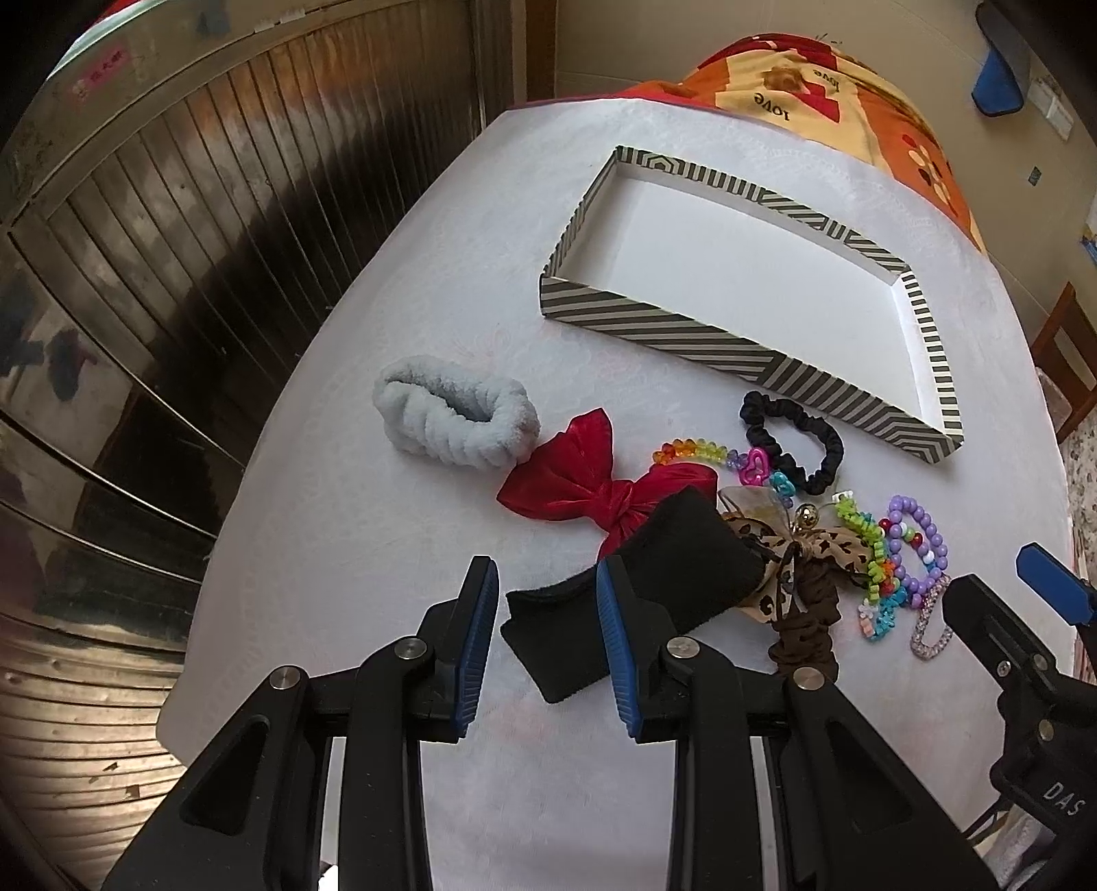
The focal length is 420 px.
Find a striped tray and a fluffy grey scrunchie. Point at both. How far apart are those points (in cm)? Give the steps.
Striped tray: at (565, 301), depth: about 24.4 cm
Fluffy grey scrunchie: at (454, 416), depth: about 18.5 cm
Difference in the image plane: about 9.3 cm
Depth difference = 24.4 - 18.5 = 5.9 cm
Straight-line distance = sqrt(difference in the image plane^2 + depth difference^2) = sqrt(9.3^2 + 5.9^2) = 11.0 cm
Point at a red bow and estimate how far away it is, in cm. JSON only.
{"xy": [565, 480], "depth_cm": 20.4}
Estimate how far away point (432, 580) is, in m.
0.196
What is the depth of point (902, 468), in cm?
22.8
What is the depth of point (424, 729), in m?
0.065
